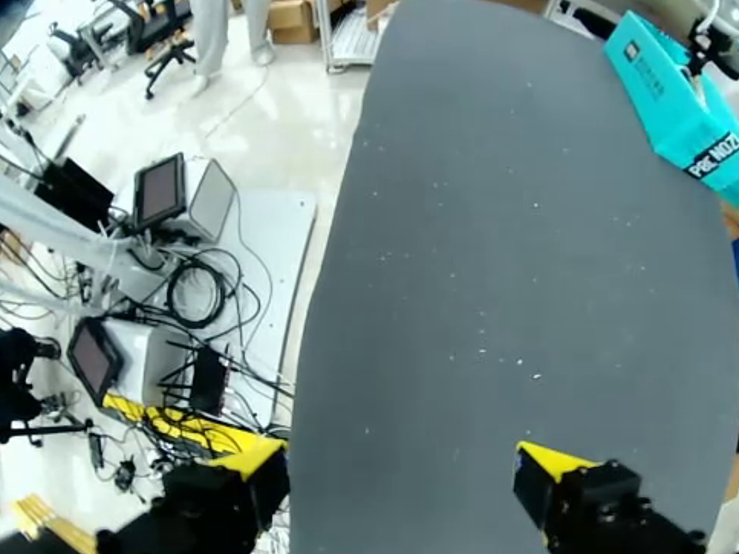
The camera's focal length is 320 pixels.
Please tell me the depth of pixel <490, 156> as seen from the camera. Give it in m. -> 0.339 metres.
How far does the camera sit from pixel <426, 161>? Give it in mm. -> 337 millimetres.
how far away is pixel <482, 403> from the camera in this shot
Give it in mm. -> 260 millimetres.
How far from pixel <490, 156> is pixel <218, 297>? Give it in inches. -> 35.7 inches.
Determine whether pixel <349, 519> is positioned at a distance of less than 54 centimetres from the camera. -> Yes.
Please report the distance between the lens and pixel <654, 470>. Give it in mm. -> 220 millimetres.
